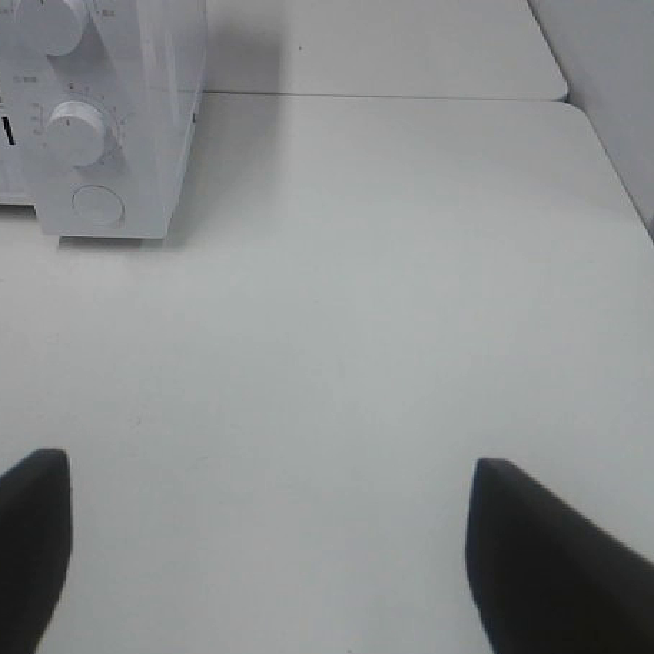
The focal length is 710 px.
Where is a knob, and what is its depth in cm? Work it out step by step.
Position in the image: (52, 25)
Edges: (17, 27), (85, 27)
Apparent size = 85 − 17 = 68 px
Actual size ≈ 3.7 cm
Distance = focal length × actual size ÷ apparent size = 710 × 3.7 ÷ 68 = 38.6 cm
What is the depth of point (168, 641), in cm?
34.2
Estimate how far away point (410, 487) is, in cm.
40.1
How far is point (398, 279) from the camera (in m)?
0.519
